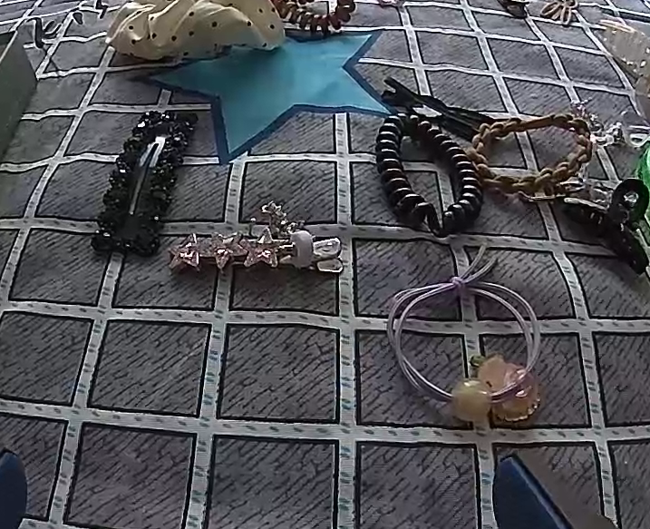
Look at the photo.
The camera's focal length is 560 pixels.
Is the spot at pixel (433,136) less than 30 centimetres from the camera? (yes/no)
Yes.
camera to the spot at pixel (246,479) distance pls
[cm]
15.4 centimetres.
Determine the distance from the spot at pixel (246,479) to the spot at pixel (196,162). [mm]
137 millimetres.
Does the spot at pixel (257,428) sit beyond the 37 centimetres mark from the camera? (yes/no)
No.
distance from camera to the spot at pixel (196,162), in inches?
9.2 inches.
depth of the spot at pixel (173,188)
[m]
0.221 metres.
